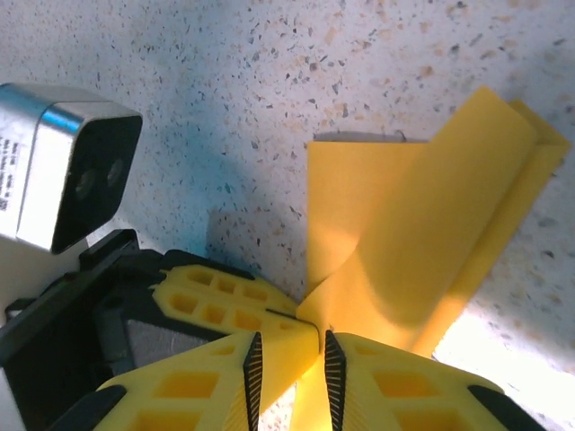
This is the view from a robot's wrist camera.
Comparing how far the surface at 54,96 and the surface at 116,86 are from the camera, the farther is the surface at 116,86.
Between the surface at 269,251 and the surface at 405,21, the one that lies farther from the camera is the surface at 269,251.
Of the surface at 277,242 and the surface at 22,13, the one in front from the camera's view is the surface at 277,242.
From the lens, the surface at 219,367 is about 0.070 m away.
Between the surface at 54,96 and the surface at 22,13, the distance is 0.280 m.
